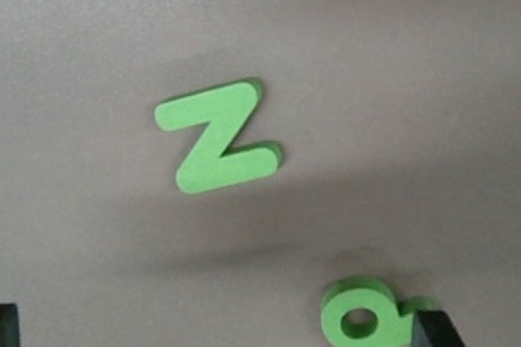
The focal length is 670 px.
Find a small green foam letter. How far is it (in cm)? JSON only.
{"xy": [212, 164], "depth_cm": 20.0}
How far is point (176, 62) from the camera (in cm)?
20.1
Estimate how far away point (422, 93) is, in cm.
19.4
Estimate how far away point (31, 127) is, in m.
0.21
